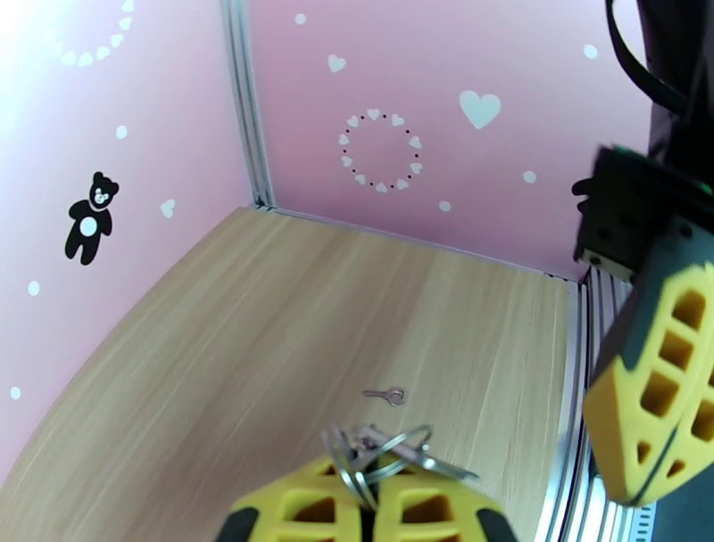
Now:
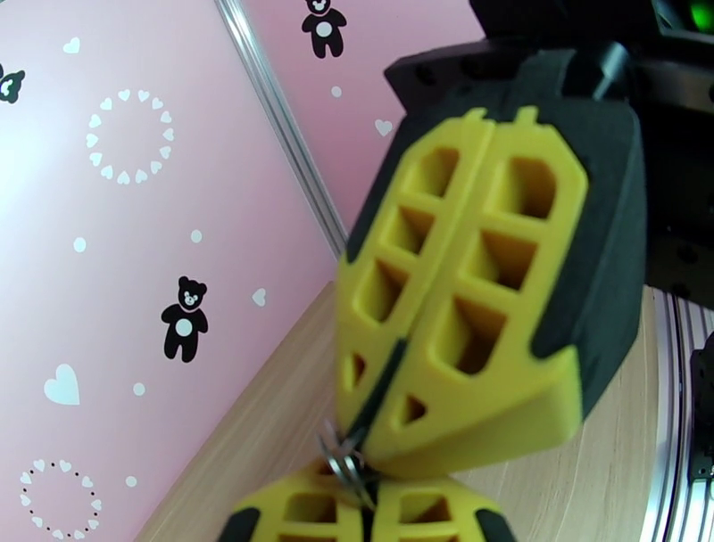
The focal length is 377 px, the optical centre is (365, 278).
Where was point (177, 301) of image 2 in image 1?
[87, 197]
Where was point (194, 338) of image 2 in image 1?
[96, 239]
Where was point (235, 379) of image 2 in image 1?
[128, 291]
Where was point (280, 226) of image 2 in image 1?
[205, 140]
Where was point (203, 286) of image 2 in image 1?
[116, 186]
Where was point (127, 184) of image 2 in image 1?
[71, 63]
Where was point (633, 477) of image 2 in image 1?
[532, 458]
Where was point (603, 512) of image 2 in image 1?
[501, 488]
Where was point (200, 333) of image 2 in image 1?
[103, 236]
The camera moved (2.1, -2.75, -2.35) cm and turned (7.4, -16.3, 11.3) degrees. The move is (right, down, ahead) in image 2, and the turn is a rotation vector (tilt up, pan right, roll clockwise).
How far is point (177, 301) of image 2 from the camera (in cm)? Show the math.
Same point in image 1: (87, 197)
Lens distortion: too large to triangulate
Depth by eye ~ 58.9 cm
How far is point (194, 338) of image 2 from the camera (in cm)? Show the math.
Same point in image 1: (96, 239)
Lens distortion: too large to triangulate
Depth by eye ~ 61.2 cm
